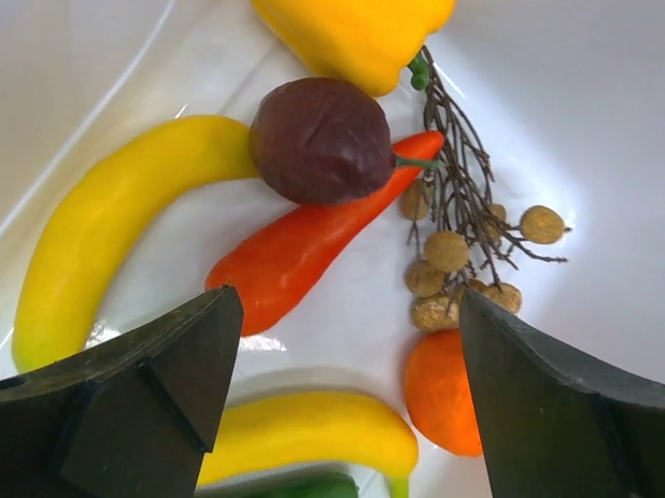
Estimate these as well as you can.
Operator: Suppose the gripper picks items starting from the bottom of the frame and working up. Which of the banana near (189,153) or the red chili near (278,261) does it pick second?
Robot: the banana
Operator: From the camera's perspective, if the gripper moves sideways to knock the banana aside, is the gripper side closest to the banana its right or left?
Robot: left
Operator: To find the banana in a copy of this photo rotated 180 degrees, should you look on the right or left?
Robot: right
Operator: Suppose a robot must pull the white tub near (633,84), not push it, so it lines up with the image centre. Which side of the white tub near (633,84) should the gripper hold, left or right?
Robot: left
